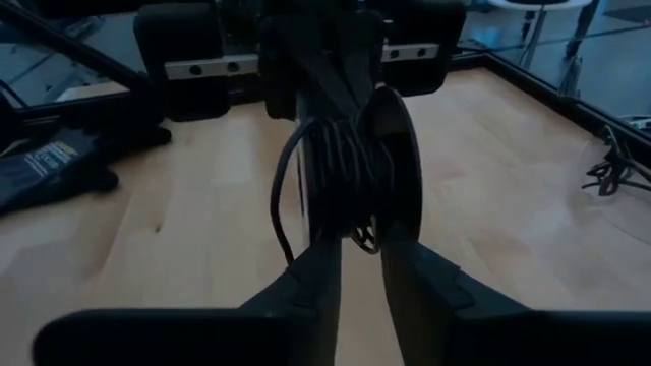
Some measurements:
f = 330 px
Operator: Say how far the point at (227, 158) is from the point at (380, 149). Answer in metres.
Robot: 0.29 m
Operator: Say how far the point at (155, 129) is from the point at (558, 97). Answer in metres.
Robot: 0.51 m
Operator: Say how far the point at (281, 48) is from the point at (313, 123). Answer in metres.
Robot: 0.06 m
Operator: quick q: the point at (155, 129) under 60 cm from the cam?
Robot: yes
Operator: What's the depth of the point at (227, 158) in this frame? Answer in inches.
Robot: 15 in
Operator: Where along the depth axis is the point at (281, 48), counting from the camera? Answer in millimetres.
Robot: 173 mm
